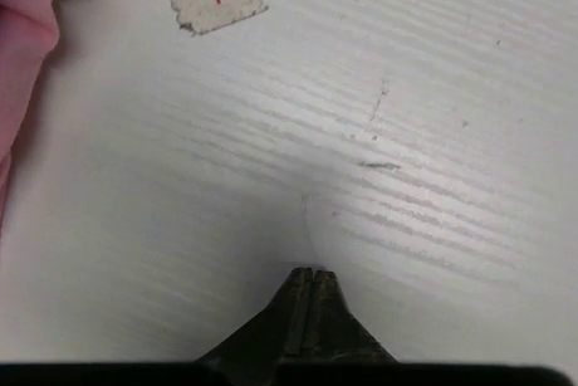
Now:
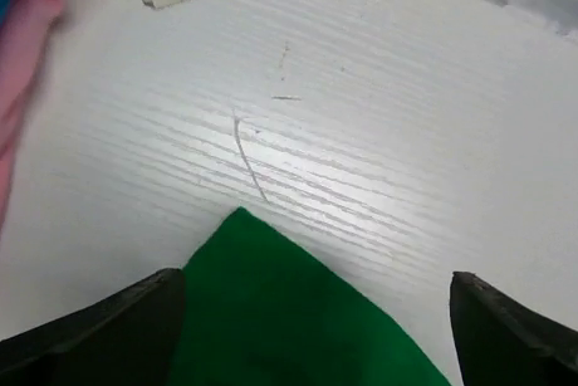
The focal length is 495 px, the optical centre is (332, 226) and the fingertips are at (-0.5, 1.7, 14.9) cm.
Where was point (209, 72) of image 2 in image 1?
[267, 124]
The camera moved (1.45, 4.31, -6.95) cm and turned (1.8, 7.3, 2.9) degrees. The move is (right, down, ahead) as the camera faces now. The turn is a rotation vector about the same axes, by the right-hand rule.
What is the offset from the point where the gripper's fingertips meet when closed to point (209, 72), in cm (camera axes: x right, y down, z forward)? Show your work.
Match in image 1: (267, 124)
Lens distortion: small
With the camera's turn undone = (267, 124) rotated by (-1.8, -7.3, -2.9) degrees = (197, 143)
Shift in y = 143 - 72 = 71 px
Pixels from centre = 143 - 226 = -83 px
Depth = (focal length · move down - pixels from centre · move ahead) / shift = (495 · 4.31 - (-83) · (-6.95)) / 71 = (2133.45 - 576.85) / 71 = 1556.6 / 71 = 21.9 cm
Right of the camera = (x - centre x) · depth / focal length = (209 - 332) · 21.9 / 495 = -5.4 cm
Down from the camera = (y - centre y) · depth / focal length = (72 - 226) · 21.9 / 495 = -6.8 cm
From the fingertips = (right, down, depth) - fingertips = (-5.4, -6.8, 21.9) - (-0.5, 1.7, 14.9) = (-4.9, -8.5, 7.0) cm
Would closing now pinch that exact spot? no
